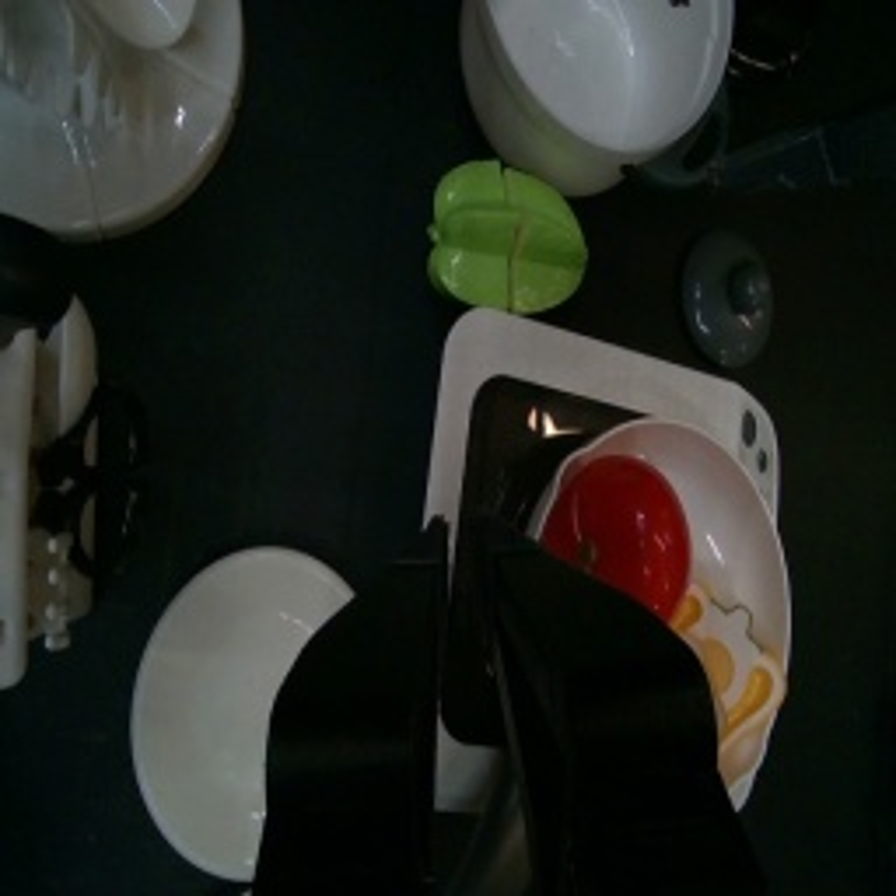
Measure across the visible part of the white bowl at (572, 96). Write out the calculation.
True span ≈ 10.6 cm
Edges: (470, 98), (708, 98)
Span in the image = 708 - 470 = 238 px
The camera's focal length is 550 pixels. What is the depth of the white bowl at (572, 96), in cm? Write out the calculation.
Distance from the camera = focal length × true span / span in the image = 550 × 10.6 / 238 = 24.5 cm
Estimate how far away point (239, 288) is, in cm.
23.5
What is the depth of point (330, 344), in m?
0.244
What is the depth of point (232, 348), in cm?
23.4
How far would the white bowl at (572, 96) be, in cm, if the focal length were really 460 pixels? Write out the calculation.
Distance from the camera = focal length × true span / span in the image = 460 × 10.6 / 238 = 20.5 cm
